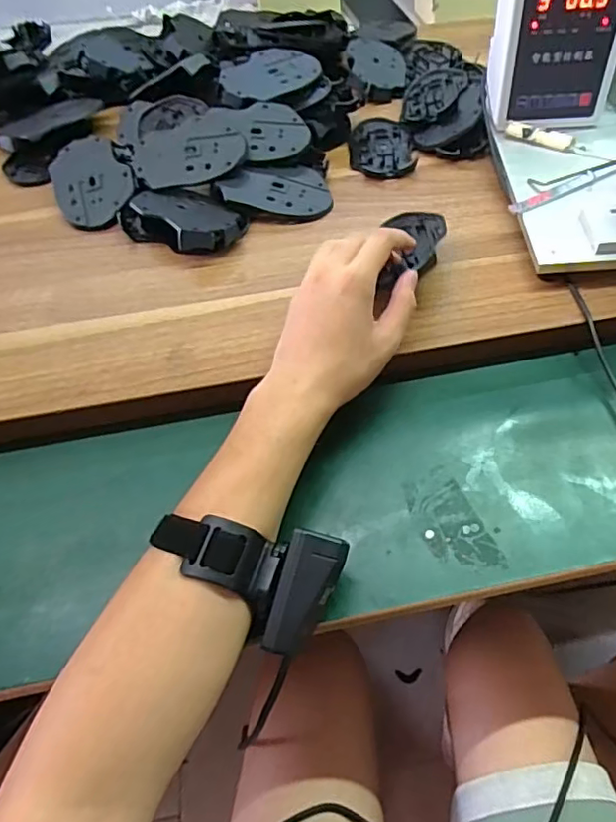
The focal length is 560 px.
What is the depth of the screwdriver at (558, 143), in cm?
55.1
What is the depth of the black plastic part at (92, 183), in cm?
55.5
